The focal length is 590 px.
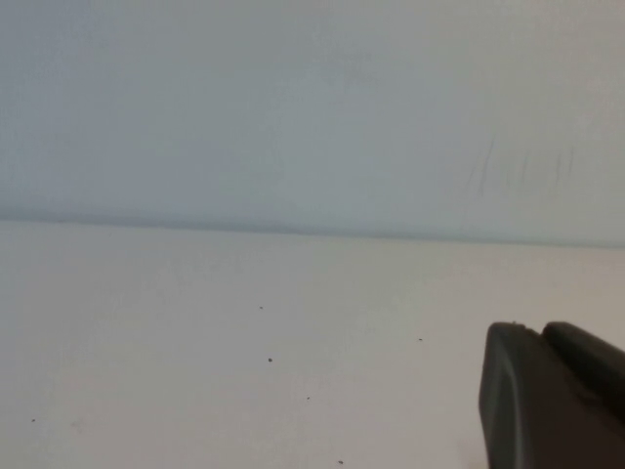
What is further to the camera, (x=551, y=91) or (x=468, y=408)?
(x=551, y=91)

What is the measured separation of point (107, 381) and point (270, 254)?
313 millimetres

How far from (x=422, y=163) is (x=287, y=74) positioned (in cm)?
20.5

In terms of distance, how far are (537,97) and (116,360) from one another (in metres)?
0.559

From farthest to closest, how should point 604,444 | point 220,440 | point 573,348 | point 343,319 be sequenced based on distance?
point 343,319, point 220,440, point 573,348, point 604,444

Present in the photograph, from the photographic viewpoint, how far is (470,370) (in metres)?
0.530

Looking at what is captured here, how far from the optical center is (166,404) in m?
0.476

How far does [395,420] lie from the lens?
1.519 feet

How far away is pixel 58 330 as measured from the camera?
579 millimetres

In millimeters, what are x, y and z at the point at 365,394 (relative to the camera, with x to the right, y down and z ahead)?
(48, 127, 494)

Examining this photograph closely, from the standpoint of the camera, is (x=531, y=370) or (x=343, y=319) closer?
(x=531, y=370)

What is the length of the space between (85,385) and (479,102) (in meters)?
0.538

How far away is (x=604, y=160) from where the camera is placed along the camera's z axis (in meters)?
0.754

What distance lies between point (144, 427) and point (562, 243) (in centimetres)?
60.6

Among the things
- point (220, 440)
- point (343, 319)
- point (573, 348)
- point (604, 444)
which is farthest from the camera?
point (343, 319)

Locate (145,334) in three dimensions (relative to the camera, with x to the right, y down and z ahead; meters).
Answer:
(-0.158, 0.090, 0.576)

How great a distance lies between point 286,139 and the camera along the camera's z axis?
0.749 m

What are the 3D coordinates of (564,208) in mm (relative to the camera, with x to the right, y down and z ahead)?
(339, -45, 787)

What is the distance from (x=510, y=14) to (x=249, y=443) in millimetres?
542

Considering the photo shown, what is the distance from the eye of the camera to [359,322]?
606mm

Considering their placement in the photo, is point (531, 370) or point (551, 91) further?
point (551, 91)

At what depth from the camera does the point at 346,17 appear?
2.220 ft

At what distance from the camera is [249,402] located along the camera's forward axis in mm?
481
